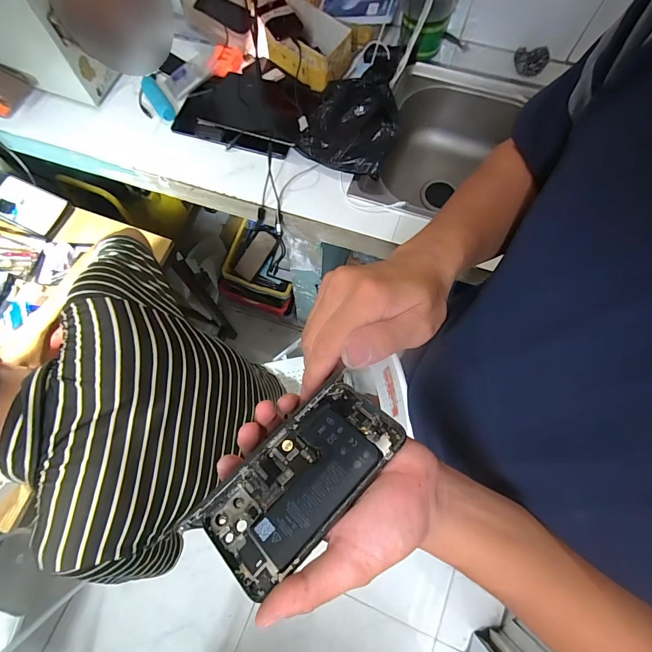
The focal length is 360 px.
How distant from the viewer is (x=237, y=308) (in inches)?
57.60

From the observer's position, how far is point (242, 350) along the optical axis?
57.84 inches

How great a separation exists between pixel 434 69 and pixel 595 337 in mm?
859

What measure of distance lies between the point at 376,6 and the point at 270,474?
0.967 m

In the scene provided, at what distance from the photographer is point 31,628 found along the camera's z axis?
33.05 inches

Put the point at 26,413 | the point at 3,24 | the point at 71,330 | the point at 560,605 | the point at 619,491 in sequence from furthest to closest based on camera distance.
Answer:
the point at 3,24
the point at 71,330
the point at 26,413
the point at 560,605
the point at 619,491

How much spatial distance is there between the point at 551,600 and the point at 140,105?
105.5cm

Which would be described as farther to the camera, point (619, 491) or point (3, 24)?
point (3, 24)

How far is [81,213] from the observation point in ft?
2.675

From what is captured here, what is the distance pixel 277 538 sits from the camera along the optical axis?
0.225 meters

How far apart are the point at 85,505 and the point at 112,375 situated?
6.78 inches

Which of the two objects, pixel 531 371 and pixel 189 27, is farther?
pixel 189 27

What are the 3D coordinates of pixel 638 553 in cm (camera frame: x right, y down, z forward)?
(17.9, 13.1, 21.1)

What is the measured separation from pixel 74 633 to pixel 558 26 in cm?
206.0

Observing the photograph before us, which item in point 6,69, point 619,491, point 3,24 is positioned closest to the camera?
point 619,491

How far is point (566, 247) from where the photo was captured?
0.256 m

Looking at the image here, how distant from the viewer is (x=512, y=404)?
28.5cm

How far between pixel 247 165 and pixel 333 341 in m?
0.683

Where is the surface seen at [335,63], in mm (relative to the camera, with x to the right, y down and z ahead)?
(17, -543, 773)

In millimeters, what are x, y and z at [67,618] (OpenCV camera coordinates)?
(-839, 946, 1099)

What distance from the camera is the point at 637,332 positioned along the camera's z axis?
21.0 cm

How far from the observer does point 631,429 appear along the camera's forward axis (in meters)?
0.212

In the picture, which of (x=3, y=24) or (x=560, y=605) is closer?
(x=560, y=605)
